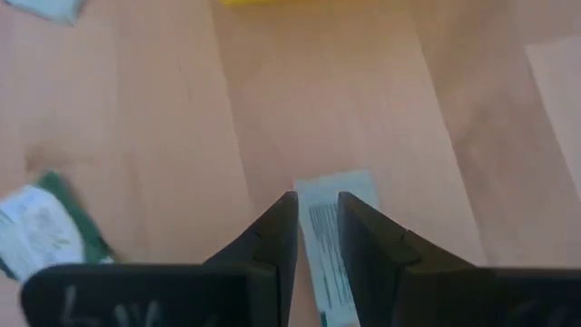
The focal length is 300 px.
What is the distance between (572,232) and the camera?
0.402 feet

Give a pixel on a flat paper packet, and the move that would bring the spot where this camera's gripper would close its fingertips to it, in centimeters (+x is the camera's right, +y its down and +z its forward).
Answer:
(329, 238), offset (0.6, 1.3, 1.2)

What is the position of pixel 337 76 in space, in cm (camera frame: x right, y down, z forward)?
(2.2, -3.9, 13.4)

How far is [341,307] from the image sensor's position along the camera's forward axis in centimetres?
11.6

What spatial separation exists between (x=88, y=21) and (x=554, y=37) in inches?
8.68

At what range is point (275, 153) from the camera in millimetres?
128

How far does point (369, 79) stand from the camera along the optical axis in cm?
13.3

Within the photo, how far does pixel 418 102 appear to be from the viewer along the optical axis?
132mm

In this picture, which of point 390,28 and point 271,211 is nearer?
point 271,211

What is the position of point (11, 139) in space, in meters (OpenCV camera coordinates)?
(-0.123, -0.010, 0.128)

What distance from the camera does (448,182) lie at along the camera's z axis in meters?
0.126

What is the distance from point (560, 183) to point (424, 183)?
0.060 meters

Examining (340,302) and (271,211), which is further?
(340,302)

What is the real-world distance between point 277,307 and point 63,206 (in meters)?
0.111

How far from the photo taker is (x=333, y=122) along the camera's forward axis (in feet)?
0.426

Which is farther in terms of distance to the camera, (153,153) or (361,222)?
(153,153)

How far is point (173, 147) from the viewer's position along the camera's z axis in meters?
0.128
